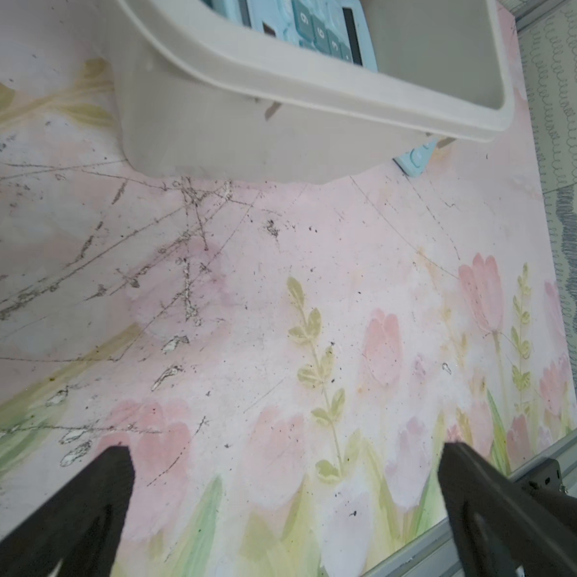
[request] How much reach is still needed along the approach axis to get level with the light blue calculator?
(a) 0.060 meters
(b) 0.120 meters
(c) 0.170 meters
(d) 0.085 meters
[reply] c
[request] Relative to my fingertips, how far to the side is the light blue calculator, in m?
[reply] Right 0.017 meters.
